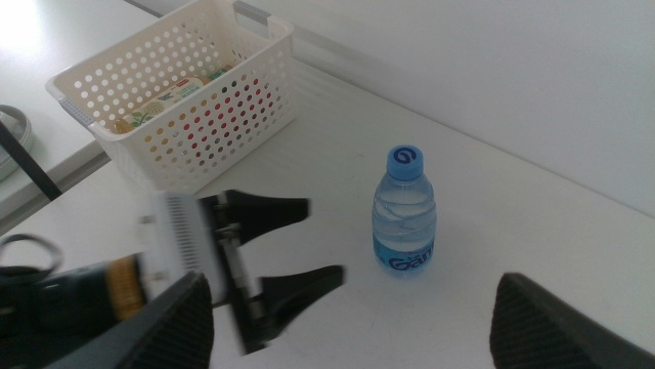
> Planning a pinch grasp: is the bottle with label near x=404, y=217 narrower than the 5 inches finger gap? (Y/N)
Y
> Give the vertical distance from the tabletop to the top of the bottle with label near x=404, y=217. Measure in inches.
7
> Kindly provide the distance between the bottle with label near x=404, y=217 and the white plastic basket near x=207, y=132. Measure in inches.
11
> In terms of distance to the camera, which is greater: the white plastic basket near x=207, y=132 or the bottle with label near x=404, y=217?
white plastic basket
